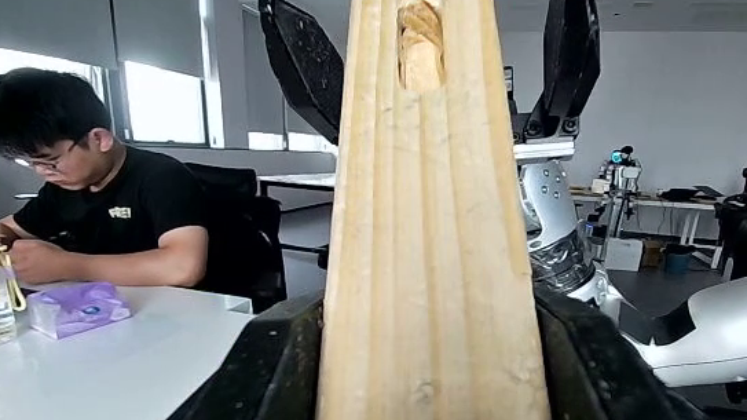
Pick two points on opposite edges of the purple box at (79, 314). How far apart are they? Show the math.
Real span ≈ 8.6 cm
Opposite edges: (70, 285), (85, 331)
Span in the image = √((85 - 70)² + (331 - 285)²) = 48 px
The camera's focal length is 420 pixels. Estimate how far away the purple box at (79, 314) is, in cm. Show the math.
Depth = focal length × real span / span in the image = 420 × 8.6 / 48 = 75.2 cm
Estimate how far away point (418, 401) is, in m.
0.07
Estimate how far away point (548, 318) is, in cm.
7.5
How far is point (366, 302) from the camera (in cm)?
7.1
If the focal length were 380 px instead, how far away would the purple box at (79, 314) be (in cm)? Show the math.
Depth = focal length × real span / span in the image = 380 × 8.6 / 48 = 68.1 cm
